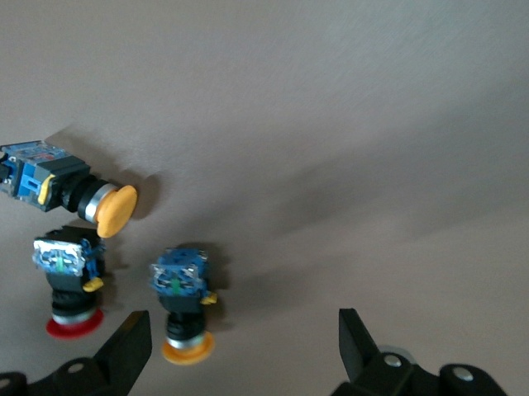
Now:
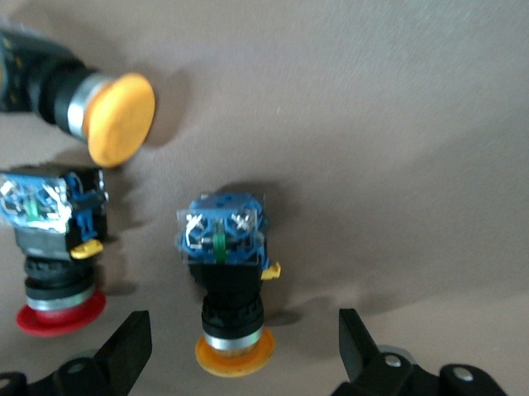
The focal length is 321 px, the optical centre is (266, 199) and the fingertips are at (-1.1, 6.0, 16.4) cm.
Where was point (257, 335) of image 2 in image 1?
[201, 337]
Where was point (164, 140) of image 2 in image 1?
[142, 215]
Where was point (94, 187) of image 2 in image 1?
[98, 244]
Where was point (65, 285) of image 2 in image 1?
[78, 307]
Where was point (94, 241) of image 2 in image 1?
[97, 278]
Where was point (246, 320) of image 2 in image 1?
[193, 328]
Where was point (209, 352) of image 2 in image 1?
[170, 350]
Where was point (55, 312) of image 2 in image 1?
[71, 325]
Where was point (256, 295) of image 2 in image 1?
[199, 313]
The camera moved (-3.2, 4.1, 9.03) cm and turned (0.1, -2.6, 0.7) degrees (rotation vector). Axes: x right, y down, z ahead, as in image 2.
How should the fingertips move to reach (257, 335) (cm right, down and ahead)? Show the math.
Match in image 1: (201, 337)
Lens distortion: small
Without the rotation = (201, 337) rotated by (-0.1, 2.6, -0.7) degrees = (218, 337)
Parallax in x = 218 − 257 = -39 px
Pixels from centre = 218 − 266 = -48 px
Depth = (focal length × move right − pixels from centre × move ahead) ÷ parallax = (321 × (-3.2) − (-48) × 9.03) ÷ (-39) = (-1027.2 − (-433.44)) ÷ (-39) = -593.76 ÷ (-39) = 15.2 cm
Right of the camera = (x − centre x) × depth ÷ focal length = (257 − 266) × 15.2 ÷ 321 = -0.4 cm
Down from the camera = (y − centre y) × depth ÷ focal length = (335 − 199) × 15.2 ÷ 321 = 6.4 cm
Offset = (right, down, depth) − fingertips = (-0.4, 6.4, 15.2) − (-1.1, 6.0, 16.4) = (0.7, 0.4, -1.2) cm
Would the fingertips close on that exact spot? yes
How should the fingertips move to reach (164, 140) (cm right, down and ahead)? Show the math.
Match in image 1: (142, 215)
Lens distortion: small
Without the rotation = (142, 215) rotated by (-0.1, 2.6, -0.7) degrees = (159, 217)
Parallax in y = 217 − 140 = 77 px
Pixels from centre = 217 − 199 = 18 px
Depth = (focal length × move down − pixels from centre × move ahead) ÷ parallax = (321 × 4.1 − 18 × 9.03) ÷ 77 = (1316.1 − 162.54) ÷ 77 = 1153.56 ÷ 77 = 15.0 cm
Right of the camera = (x − centre x) × depth ÷ focal length = (164 − 266) × 15.0 ÷ 321 = -4.8 cm
Down from the camera = (y − centre y) × depth ÷ focal length = (140 − 199) × 15.0 ÷ 321 = -2.8 cm
Offset = (right, down, depth) − fingertips = (-4.8, -2.8, 15.0) − (-1.1, 6.0, 16.4) = (-3.7, -8.8, -1.4) cm
Would the fingertips close on that exact spot? no
